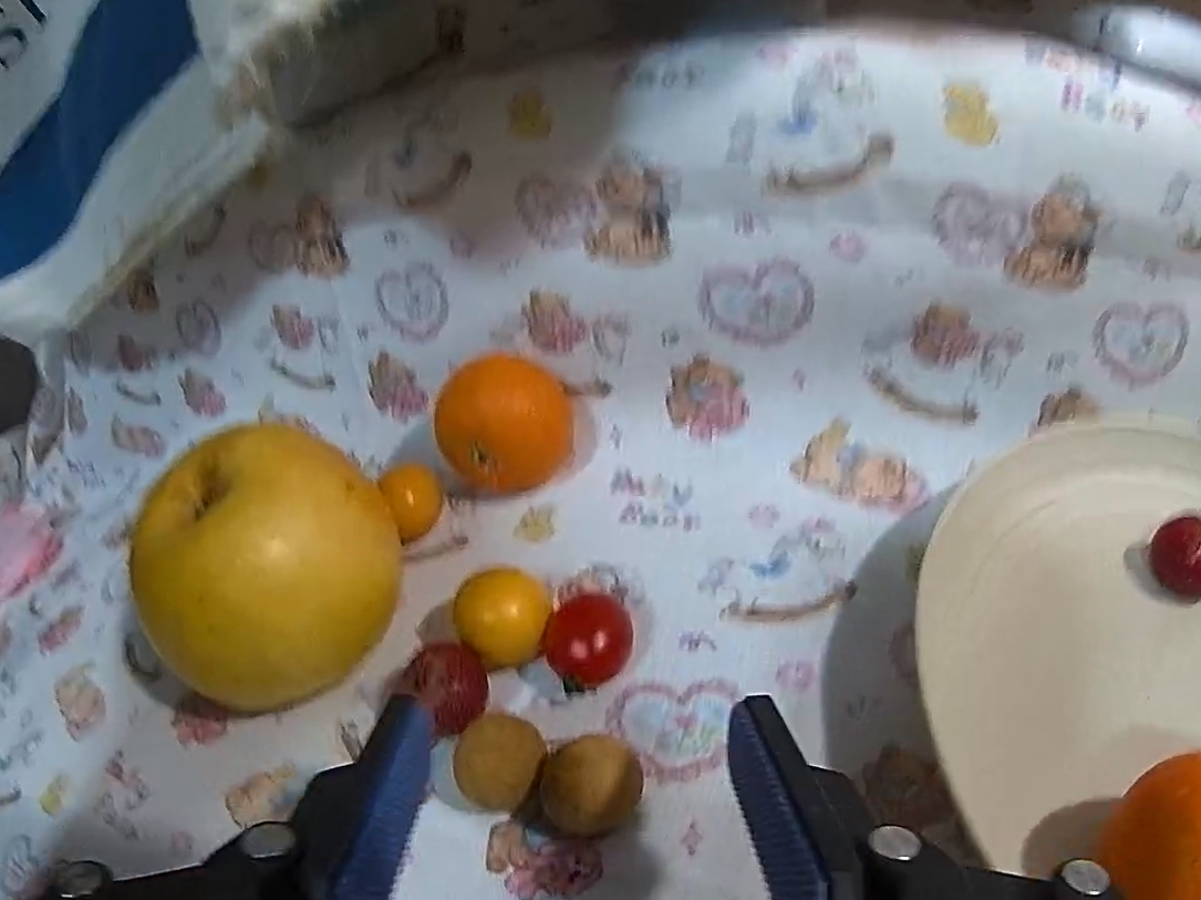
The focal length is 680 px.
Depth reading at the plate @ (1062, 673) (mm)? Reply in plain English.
Looks like 144 mm.
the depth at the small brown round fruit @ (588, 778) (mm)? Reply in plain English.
Roughly 145 mm.
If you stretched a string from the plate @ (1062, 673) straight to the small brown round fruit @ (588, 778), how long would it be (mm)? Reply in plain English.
I get 127 mm.
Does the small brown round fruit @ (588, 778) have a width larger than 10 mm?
yes
